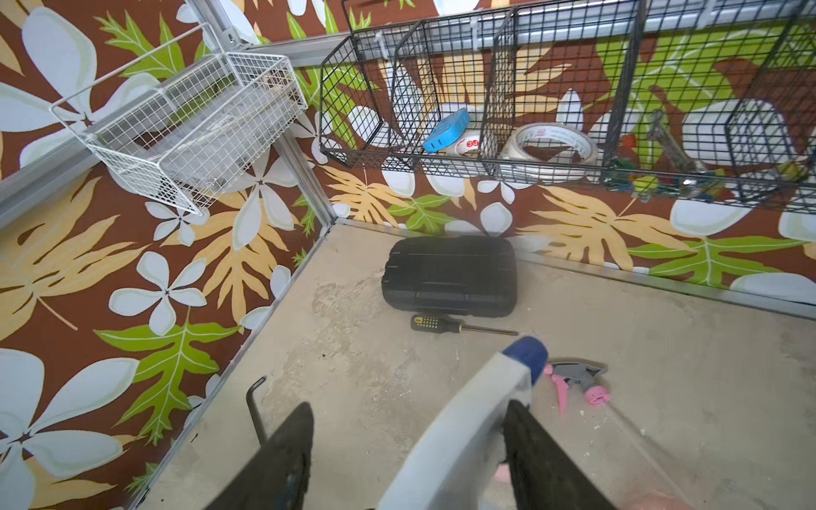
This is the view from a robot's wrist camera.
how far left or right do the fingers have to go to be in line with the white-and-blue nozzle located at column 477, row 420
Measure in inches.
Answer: Approximately 0.7in to the right.
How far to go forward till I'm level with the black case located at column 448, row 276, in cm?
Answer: I'd say 39.1cm.
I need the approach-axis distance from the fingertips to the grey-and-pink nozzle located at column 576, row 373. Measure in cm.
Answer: I'd say 25.1cm.
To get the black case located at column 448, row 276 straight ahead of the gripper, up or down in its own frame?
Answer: It's down.
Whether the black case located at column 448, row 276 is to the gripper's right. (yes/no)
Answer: yes
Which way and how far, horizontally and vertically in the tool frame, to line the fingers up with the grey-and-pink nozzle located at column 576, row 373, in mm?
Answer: Go 255mm to the right and 255mm down.
